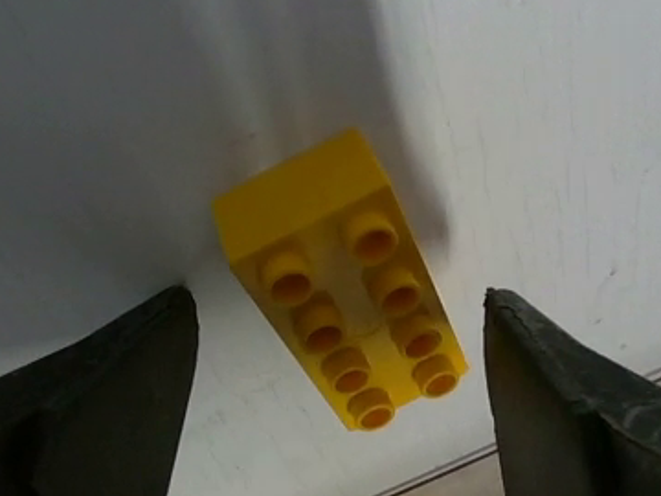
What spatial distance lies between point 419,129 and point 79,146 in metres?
0.063

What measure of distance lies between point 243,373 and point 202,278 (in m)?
0.033

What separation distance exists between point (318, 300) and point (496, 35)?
0.197 feet

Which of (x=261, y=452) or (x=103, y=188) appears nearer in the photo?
(x=103, y=188)

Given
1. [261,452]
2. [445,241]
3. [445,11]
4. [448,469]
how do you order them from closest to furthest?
[445,11] → [445,241] → [261,452] → [448,469]

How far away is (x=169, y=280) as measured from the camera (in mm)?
148

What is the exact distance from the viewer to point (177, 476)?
19.2cm

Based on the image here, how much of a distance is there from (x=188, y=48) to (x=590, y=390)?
0.264ft

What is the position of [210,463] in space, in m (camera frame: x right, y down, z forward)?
(-0.031, 0.056, 0.192)

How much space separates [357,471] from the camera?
217mm

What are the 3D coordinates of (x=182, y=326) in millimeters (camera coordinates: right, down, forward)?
(-28, 15, 138)

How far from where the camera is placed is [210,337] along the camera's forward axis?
0.162 metres

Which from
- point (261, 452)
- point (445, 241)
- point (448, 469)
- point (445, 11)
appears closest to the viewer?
point (445, 11)

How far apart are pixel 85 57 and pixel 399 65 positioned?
0.054 meters

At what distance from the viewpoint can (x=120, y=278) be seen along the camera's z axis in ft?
0.474

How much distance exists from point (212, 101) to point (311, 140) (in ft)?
0.068

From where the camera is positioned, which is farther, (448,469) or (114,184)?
(448,469)

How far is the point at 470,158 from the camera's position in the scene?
151 millimetres

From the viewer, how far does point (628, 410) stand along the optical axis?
8.2cm

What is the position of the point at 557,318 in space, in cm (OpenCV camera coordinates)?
(6.3, 2.0, 19.8)

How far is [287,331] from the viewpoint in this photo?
13.9 centimetres

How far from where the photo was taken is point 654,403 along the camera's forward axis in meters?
0.085
